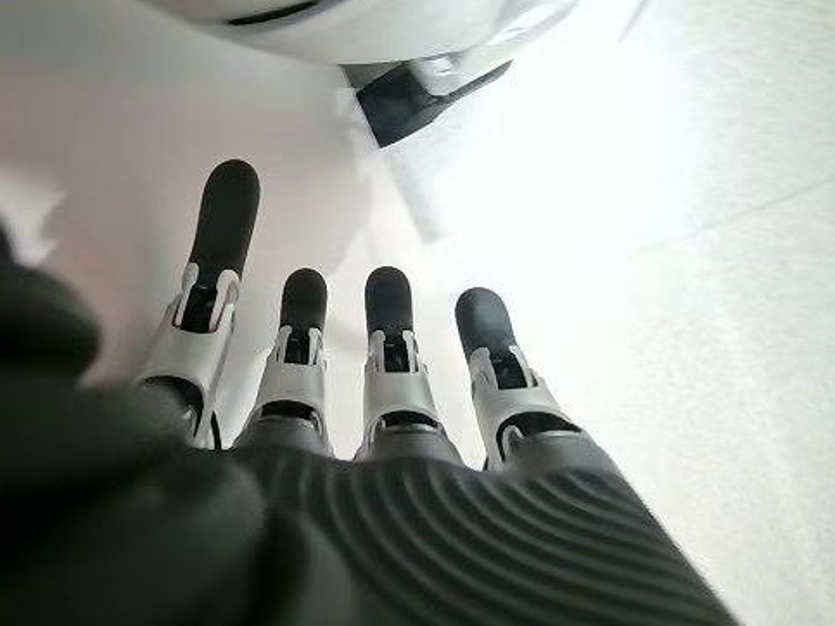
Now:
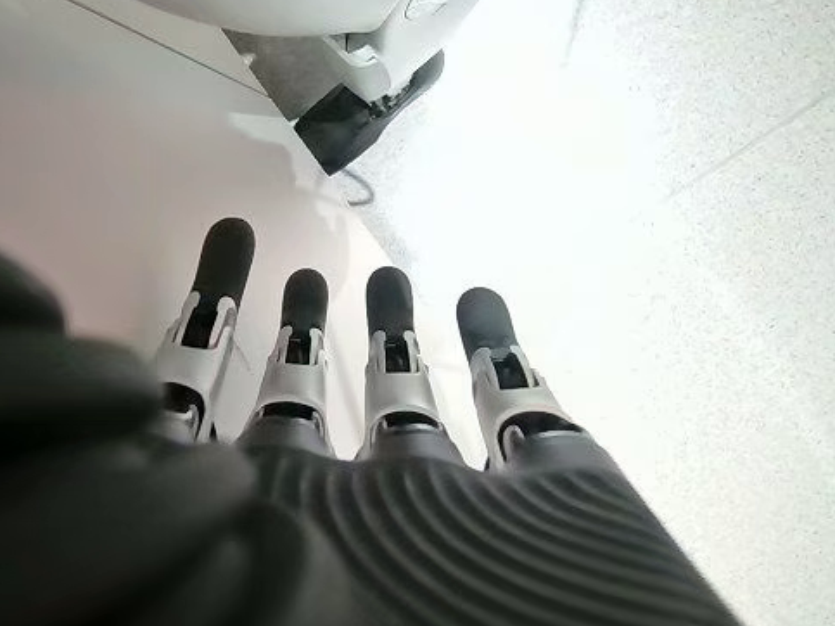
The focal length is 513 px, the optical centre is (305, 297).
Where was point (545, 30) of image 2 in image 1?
[621, 43]
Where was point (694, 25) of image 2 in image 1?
[768, 66]
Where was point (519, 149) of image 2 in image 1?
[568, 157]
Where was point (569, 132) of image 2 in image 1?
[621, 149]
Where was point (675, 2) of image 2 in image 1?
[755, 40]
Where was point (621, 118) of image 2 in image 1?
[674, 145]
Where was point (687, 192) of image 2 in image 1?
[720, 229]
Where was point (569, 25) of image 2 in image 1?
[646, 42]
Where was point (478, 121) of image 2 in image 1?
[534, 123]
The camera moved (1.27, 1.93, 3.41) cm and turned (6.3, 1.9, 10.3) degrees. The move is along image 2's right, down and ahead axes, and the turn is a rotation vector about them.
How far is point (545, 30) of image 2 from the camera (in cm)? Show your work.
Same point in image 1: (621, 43)
Lens distortion: small
Without the rotation = (621, 43) rotated by (-6.3, -1.9, -10.3) degrees = (541, 67)
Shift in y = 67 - 30 = 37 px
Pixels from centre = 67 - 297 = -230 px
Depth = (focal length · move down - pixels from centre · move ahead) / shift = (513 · 1.93 - (-230) · 3.41) / 37 = (990.09 - (-784.3)) / 37 = 1774.39 / 37 = 48.0 cm
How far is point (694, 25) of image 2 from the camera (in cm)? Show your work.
Same point in image 1: (768, 66)
Lens distortion: small
Without the rotation = (768, 66) rotated by (-6.3, -1.9, -10.3) degrees = (677, 65)
Shift in y = 65 - 25 = 40 px
Pixels from centre = 65 - 297 = -232 px
Depth = (focal length · move down - pixels from centre · move ahead) / shift = (513 · 1.93 - (-232) · 3.41) / 40 = (990.09 - (-791.12)) / 40 = 1781.21 / 40 = 44.5 cm
